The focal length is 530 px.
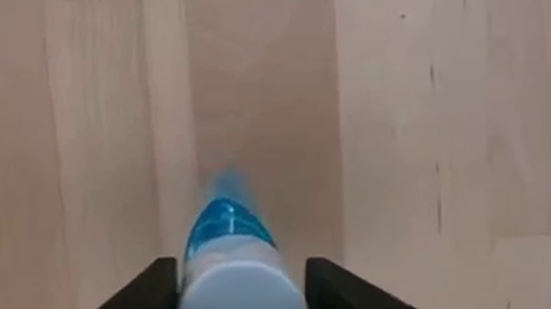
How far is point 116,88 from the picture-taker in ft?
0.548

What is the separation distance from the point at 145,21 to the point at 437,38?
0.091 meters

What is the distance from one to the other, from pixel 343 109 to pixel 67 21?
0.302 feet

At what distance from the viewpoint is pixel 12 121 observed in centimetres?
16.5

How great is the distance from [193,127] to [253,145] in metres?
0.020

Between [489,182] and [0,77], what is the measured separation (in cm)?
16.1

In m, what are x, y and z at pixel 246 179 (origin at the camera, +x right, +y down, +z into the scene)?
(-0.010, 0.008, 0.173)

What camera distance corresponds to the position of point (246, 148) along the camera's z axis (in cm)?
17.2

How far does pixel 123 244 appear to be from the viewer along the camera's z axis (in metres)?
0.171

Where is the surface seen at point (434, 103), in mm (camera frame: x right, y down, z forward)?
(49, -16, 176)

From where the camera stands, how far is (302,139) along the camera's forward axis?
0.173 metres

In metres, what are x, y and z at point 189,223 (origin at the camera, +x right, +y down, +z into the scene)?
(-0.029, 0.023, 0.172)

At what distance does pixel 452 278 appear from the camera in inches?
7.10

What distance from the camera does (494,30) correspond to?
176mm

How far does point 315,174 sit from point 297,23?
0.157ft

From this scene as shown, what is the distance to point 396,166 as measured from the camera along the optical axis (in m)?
0.176

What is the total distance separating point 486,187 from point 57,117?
0.140 meters

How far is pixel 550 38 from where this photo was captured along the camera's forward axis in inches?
6.98
